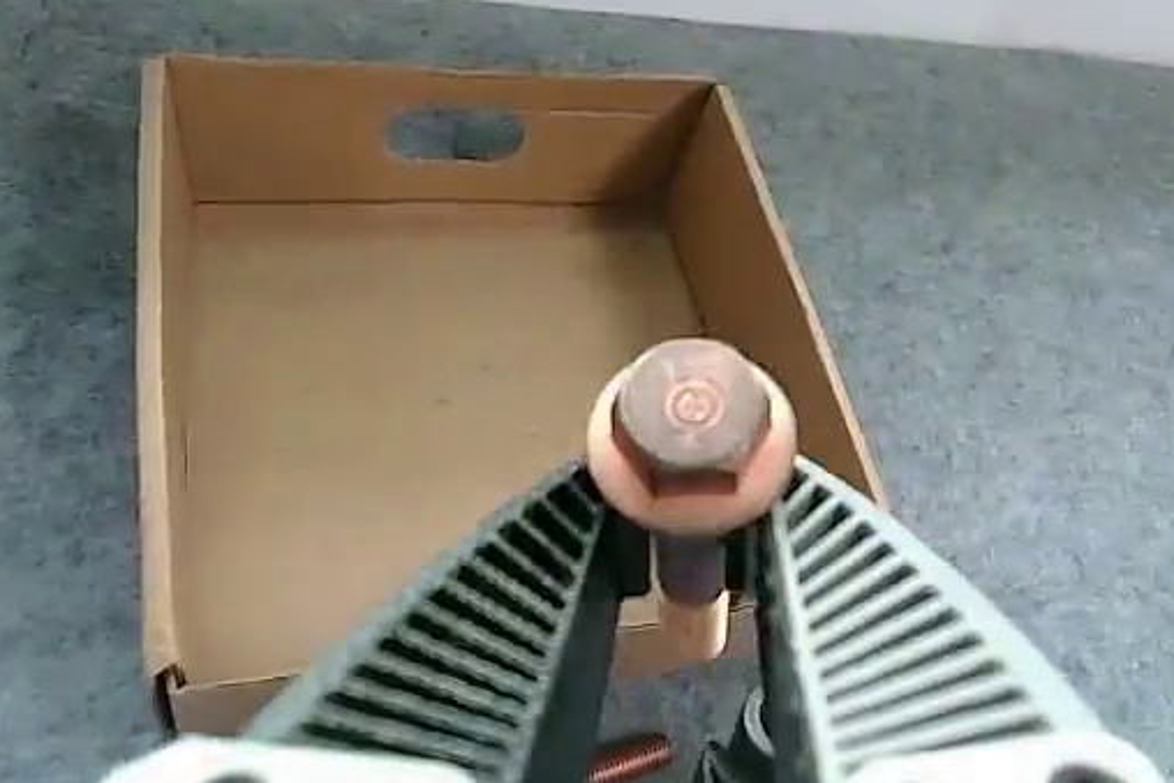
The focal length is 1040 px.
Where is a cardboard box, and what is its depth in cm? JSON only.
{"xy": [380, 331], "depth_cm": 34.4}
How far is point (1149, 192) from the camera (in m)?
0.532
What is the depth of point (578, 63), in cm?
45.8
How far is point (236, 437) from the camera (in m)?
0.307
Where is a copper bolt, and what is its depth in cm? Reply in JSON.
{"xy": [627, 758], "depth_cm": 27.9}
